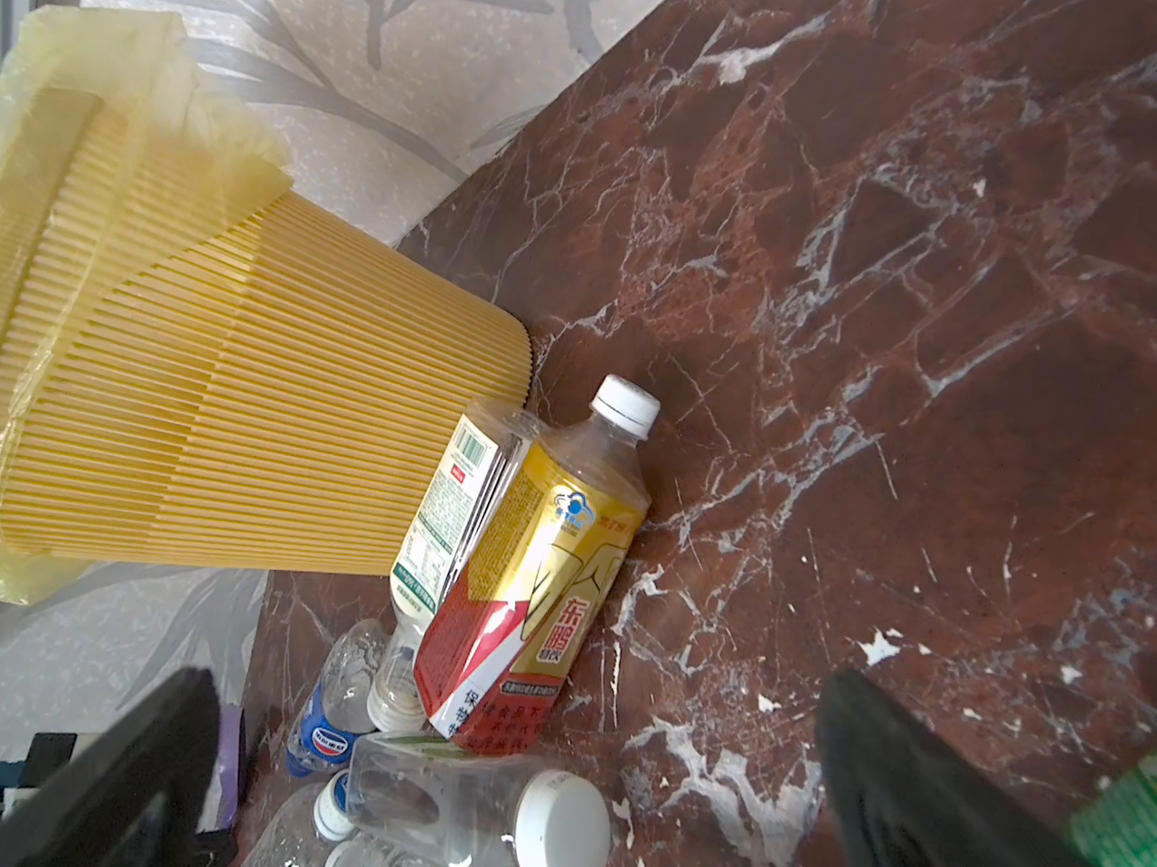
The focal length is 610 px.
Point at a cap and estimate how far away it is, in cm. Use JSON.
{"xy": [563, 812], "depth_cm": 25.1}
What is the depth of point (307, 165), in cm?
67.5
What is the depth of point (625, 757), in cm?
28.3
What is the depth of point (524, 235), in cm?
49.5
